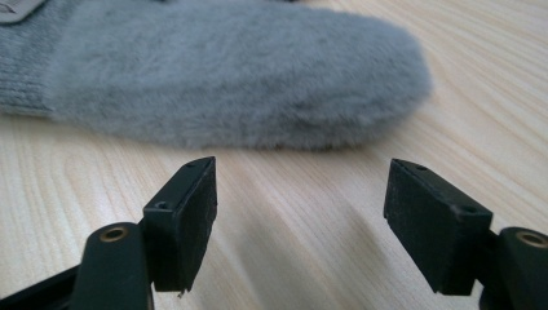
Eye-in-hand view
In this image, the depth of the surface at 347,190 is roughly thirteen centimetres.
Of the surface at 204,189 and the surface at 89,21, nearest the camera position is the surface at 204,189.
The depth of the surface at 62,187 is thirteen centimetres.
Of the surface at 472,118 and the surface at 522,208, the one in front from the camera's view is the surface at 522,208.
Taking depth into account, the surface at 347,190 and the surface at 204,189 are seven centimetres apart.
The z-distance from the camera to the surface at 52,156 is fourteen centimetres.
